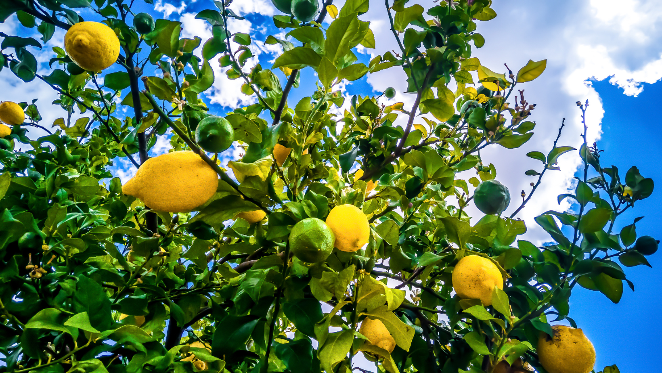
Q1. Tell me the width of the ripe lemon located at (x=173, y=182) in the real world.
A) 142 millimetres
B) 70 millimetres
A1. B) 70 millimetres

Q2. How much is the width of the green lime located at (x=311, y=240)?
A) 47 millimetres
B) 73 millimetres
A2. A) 47 millimetres

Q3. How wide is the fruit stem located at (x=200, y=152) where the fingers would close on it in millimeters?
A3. 5 millimetres

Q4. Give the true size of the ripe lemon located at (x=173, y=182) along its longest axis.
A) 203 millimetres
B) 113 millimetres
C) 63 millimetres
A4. B) 113 millimetres

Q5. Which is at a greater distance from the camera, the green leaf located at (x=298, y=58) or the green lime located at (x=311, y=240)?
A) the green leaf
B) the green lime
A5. A) the green leaf

